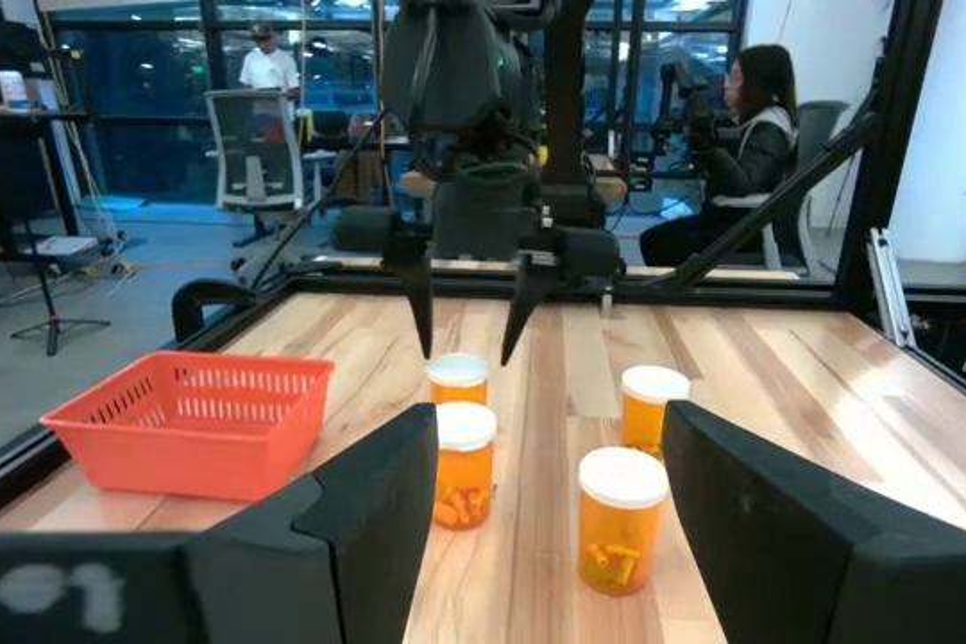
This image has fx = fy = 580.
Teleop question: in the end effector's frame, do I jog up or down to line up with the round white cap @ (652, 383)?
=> The gripper should go down.
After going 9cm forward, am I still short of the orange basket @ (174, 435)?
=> Yes
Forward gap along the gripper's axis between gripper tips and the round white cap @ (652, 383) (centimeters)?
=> 26cm more.
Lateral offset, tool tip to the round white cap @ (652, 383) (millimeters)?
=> Around 89mm to the right.
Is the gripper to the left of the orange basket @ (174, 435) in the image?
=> No
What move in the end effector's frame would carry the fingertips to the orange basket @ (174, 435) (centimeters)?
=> Shift 21cm to the left, 13cm down and 21cm forward.
